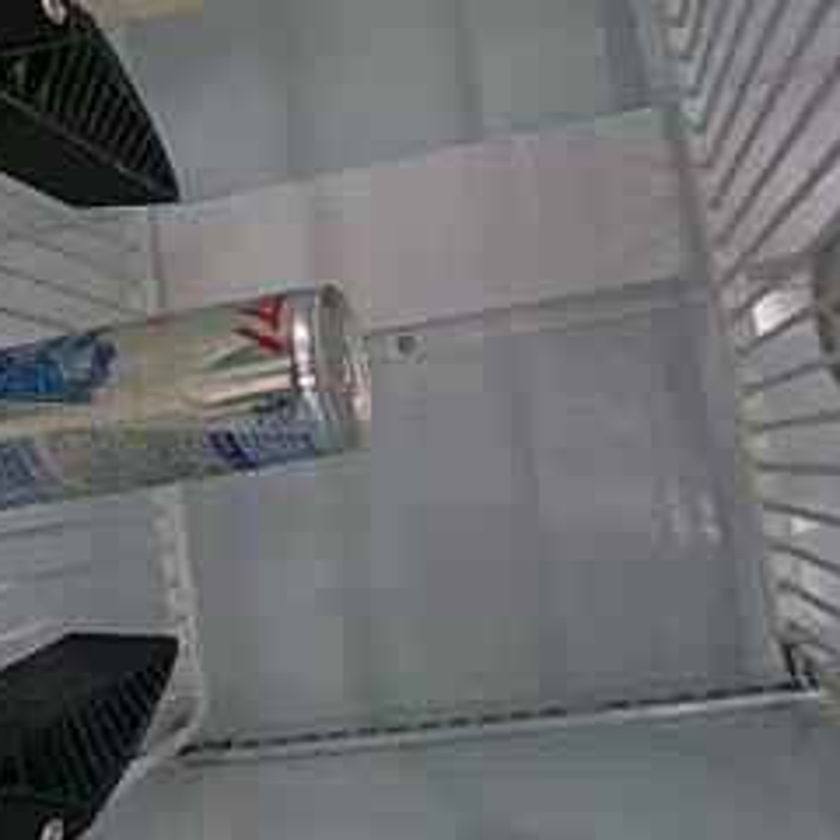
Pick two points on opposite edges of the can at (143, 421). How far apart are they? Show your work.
Actual size ≈ 4.9 cm
Endpoints: (125, 322), (155, 484)
Size in the image = sqrt((155 - 125)^2 + (484 - 322)^2) = 165 px
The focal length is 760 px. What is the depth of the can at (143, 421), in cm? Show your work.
Depth = focal length * actual size / size in the image = 760 * 4.9 / 165 = 22.6 cm
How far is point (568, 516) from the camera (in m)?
0.38
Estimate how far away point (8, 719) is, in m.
0.12
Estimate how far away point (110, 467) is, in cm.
22.5
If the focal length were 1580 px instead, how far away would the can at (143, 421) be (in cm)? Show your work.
Depth = focal length * actual size / size in the image = 1580 * 4.9 / 165 = 46.9 cm
